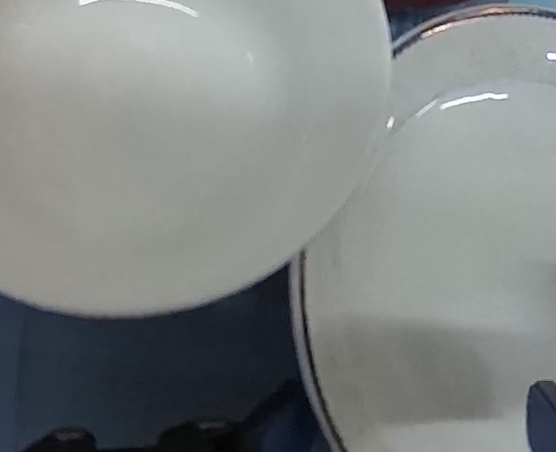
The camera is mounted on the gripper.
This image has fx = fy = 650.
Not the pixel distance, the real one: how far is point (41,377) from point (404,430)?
9.5 cm.
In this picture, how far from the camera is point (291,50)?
15.5 cm.
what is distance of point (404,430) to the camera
16.2 cm.
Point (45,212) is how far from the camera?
14.8 cm.
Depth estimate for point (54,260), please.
11.8 cm.
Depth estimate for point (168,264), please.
12.4 cm.
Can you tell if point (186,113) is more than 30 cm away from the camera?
No.
